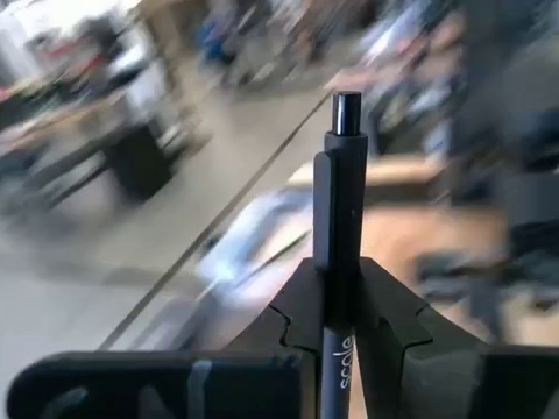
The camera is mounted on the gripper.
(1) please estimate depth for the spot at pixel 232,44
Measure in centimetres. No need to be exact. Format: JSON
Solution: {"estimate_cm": 508}
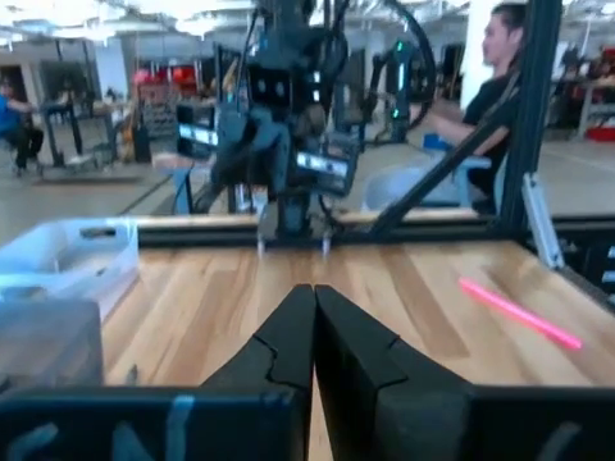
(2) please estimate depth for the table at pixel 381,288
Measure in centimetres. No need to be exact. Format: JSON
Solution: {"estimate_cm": 56}
